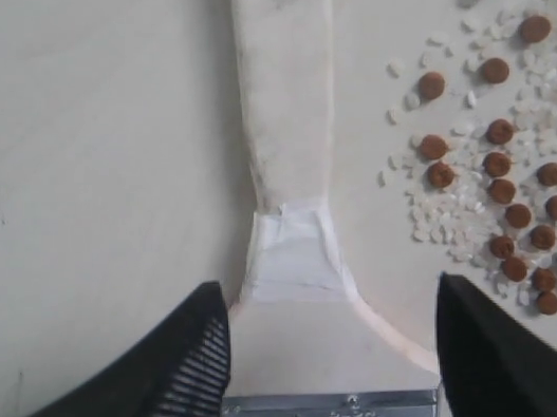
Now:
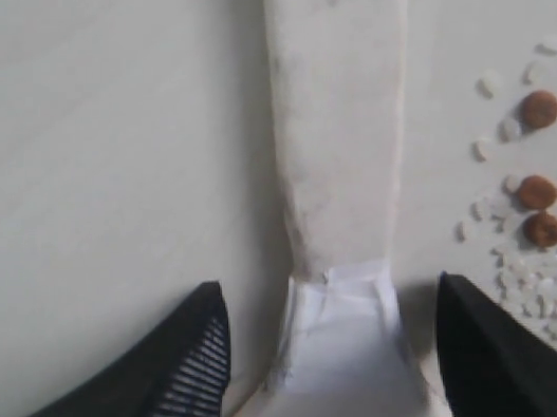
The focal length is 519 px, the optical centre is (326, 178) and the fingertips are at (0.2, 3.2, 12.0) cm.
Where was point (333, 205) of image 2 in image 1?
[284, 154]
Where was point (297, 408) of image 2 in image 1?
[262, 313]
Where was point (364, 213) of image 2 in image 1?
[306, 160]
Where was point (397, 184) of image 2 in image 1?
[330, 138]
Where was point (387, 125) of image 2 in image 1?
[320, 95]
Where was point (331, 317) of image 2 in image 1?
[285, 239]
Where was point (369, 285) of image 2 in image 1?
[312, 215]
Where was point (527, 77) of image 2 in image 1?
[422, 62]
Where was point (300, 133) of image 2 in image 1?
[259, 101]
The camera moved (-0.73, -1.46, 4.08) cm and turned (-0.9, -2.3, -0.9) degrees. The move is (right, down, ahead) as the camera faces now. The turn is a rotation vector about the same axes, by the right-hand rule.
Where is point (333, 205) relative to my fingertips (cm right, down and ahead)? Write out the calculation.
Same point in image 1: (284, 154)
Lens distortion: small
With the camera's turn undone = (284, 154) rotated by (0.9, 2.3, 0.9) degrees = (305, 145)
Shift in y = 145 - 205 = -60 px
Pixels from centre = 145 - 178 = -33 px
Depth = (focal length · move down - pixels from centre · move ahead) / shift = (519 · (-1.46) - (-33) · 4.08) / (-60) = (-757.74 - (-134.64)) / (-60) = -623.1 / (-60) = 10.4 cm
Right of the camera = (x - centre x) · depth / focal length = (333 - 326) · 10.4 / 519 = 0.1 cm
Down from the camera = (y - centre y) · depth / focal length = (205 - 178) · 10.4 / 519 = 0.5 cm
Offset = (right, down, depth) - fingertips = (0.1, 0.5, 10.4) - (0.2, 3.2, 12.0) = (-0.1, -2.7, -1.6) cm
Is that point where the fingertips would close? no
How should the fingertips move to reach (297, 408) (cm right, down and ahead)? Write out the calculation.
Same point in image 1: (262, 313)
Lens distortion: small
With the camera's turn undone = (262, 313) rotated by (0.9, 2.3, 0.9) degrees = (281, 303)
Shift in y = 303 - 408 = -105 px
Pixels from centre = 303 - 178 = 125 px
Depth = (focal length · move down - pixels from centre · move ahead) / shift = (519 · (-1.46) - 125 · 4.08) / (-105) = (-757.74 - 510) / (-105) = -1267.74 / (-105) = 12.1 cm
Right of the camera = (x - centre x) · depth / focal length = (297 - 326) · 12.1 / 519 = -0.7 cm
Down from the camera = (y - centre y) · depth / focal length = (408 - 178) · 12.1 / 519 = 5.4 cm
Offset = (right, down, depth) - fingertips = (-0.7, 5.4, 12.1) - (0.2, 3.2, 12.0) = (-0.9, 2.2, 0.1) cm
Is that point where the fingertips would close? no
